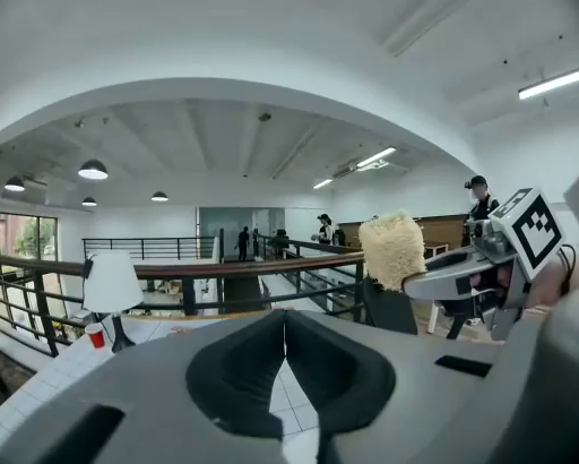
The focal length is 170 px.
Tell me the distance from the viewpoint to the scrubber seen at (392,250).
approximately 18.2 centimeters
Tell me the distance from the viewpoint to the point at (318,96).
approximately 107.9 centimeters
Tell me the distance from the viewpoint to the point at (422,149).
approximately 181.7 centimeters
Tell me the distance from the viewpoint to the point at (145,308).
approximately 77.2 centimeters
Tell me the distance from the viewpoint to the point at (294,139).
approximately 415.6 centimeters
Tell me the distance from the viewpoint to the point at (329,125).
approximately 342.8 centimeters
